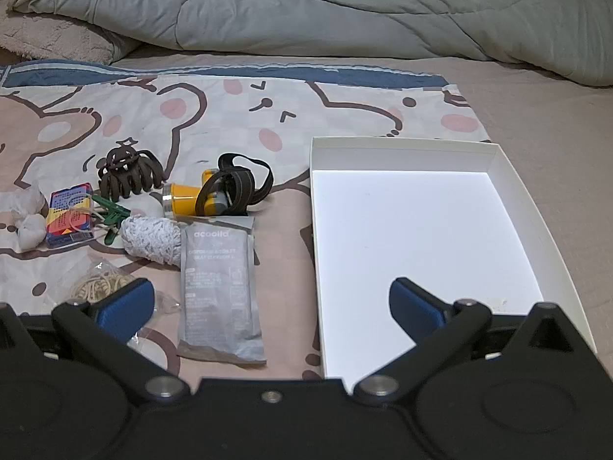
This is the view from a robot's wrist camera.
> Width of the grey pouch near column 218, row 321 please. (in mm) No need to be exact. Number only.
65
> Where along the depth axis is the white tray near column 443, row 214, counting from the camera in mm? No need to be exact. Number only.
407
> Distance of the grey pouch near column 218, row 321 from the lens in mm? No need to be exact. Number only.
296
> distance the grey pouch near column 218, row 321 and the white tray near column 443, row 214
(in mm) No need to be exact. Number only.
285
